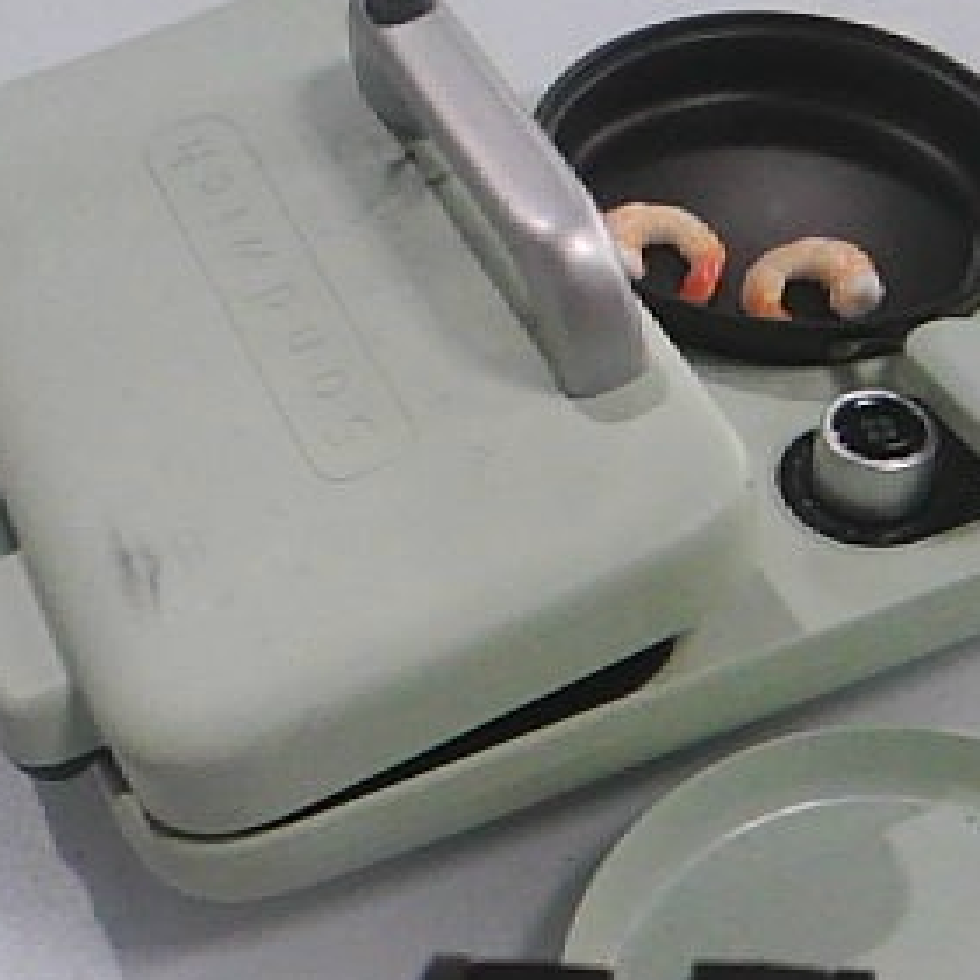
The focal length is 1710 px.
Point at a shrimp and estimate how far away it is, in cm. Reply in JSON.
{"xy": [835, 263], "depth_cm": 53.8}
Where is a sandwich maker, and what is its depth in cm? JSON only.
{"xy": [353, 524], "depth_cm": 40.1}
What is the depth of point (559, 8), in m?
0.732
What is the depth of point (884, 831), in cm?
47.4
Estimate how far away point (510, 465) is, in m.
0.406
